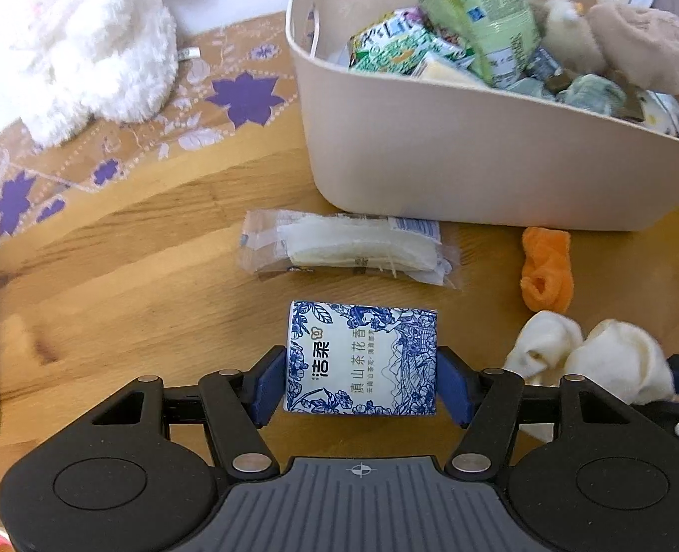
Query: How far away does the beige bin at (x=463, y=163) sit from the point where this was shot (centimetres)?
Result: About 17.2 centimetres.
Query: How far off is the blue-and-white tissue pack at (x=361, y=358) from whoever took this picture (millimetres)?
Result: About 128 millimetres.
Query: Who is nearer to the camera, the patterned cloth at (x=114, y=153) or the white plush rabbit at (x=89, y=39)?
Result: The white plush rabbit.
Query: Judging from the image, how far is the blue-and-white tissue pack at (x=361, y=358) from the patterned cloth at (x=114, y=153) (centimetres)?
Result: About 27.4 centimetres.
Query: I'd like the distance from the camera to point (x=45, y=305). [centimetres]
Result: About 21.3 centimetres.
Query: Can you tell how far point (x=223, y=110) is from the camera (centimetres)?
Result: About 28.3 centimetres.
